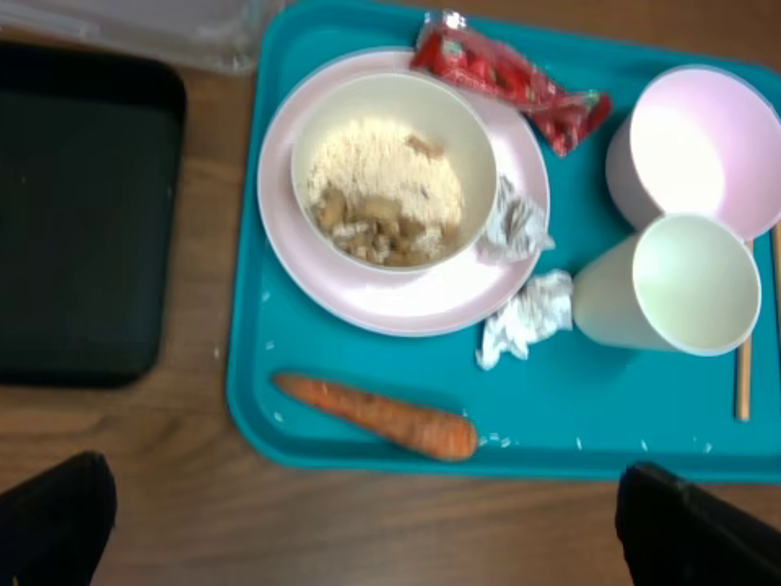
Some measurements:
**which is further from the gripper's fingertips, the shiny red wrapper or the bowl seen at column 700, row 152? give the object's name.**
the bowl

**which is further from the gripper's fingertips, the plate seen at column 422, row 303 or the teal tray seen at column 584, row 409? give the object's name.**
the teal tray

